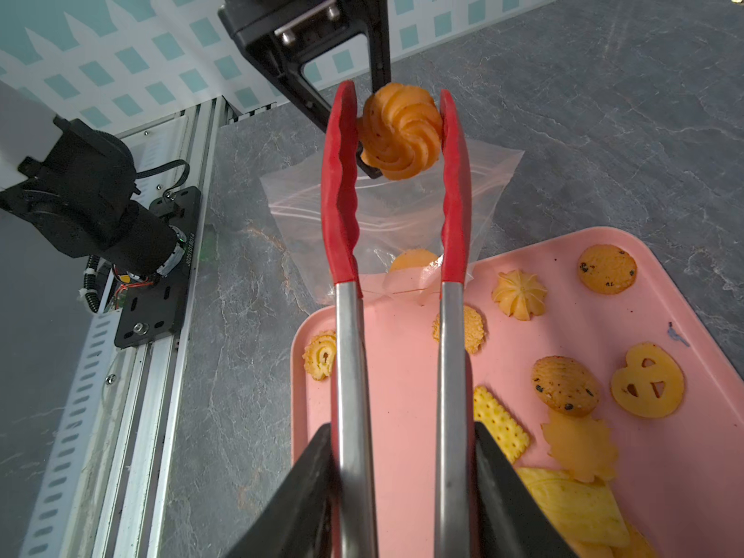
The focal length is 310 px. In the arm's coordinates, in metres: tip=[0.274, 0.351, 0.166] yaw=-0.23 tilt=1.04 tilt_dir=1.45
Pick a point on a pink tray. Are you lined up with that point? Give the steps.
Pink tray: at (713, 487)
Going straight down, the gripper lands at: (443, 468)
Error right in the picture: about 0.160 m
Error up in the picture: about -0.009 m
Picture right, in the arm's axes = (cos(yaw), sin(yaw)) = (cos(-0.23), sin(-0.23)) = (0.974, -0.228)
Picture up, in the arm's axes = (-sin(yaw), cos(yaw)) = (0.228, 0.974)
Move = error right * picture right + error up * picture up = 0.160 * (0.974, -0.228) + (-0.009) * (0.228, 0.974) = (0.154, -0.045) m
Target = tip + move = (0.274, 0.351) + (0.154, -0.045) = (0.428, 0.306) m
Length of the move = sqrt(0.154^2 + (-0.045)^2) = 0.160 m
Lined up (within 0.02 m)? 0.160 >= 0.02, so no
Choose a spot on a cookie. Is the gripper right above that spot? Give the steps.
Cookie: at (567, 386)
Going straight down, the gripper lands at: (443, 468)
Error right in the picture: about 0.088 m
Error up in the picture: about 0.044 m
Picture right, in the arm's axes = (cos(yaw), sin(yaw)) = (cos(-0.23), sin(-0.23)) = (0.974, -0.228)
Picture up, in the arm's axes = (-sin(yaw), cos(yaw)) = (0.228, 0.974)
Move = error right * picture right + error up * picture up = 0.088 * (0.974, -0.228) + 0.044 * (0.228, 0.974) = (0.096, 0.023) m
Target = tip + move = (0.274, 0.351) + (0.096, 0.023) = (0.370, 0.374) m
Length of the move = sqrt(0.096^2 + 0.023^2) = 0.099 m
Lined up (within 0.02 m)? 0.099 >= 0.02, so no
